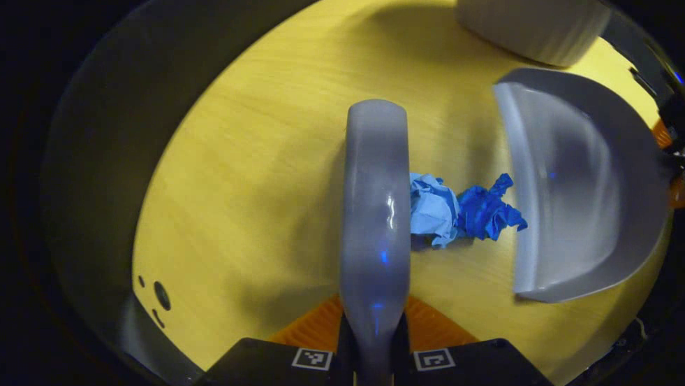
Does the point at (258, 107) fall at a range of less than 300 millimetres from the camera?
A: No
B: Yes
-> B
Quick check: how far is the point at (292, 283) from the point at (239, 89)?
A: 410 millimetres
B: 243 millimetres
C: 692 millimetres
-> B
I'd like to know the distance between the point at (392, 169) and the point at (547, 293).
A: 162 millimetres
B: 313 millimetres
C: 1166 millimetres
D: 604 millimetres
-> A
